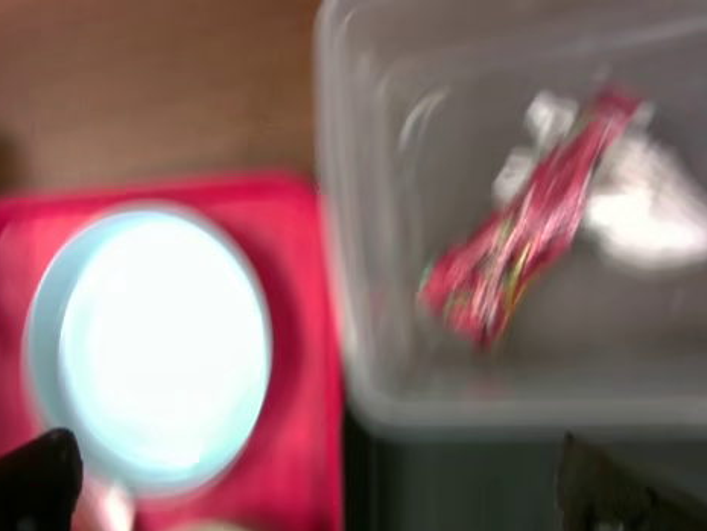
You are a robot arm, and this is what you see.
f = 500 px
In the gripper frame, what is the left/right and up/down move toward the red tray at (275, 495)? The gripper should go 0.026 metres to the left and 0.185 metres down.
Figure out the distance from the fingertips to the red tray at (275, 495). Distance is 0.241 metres.
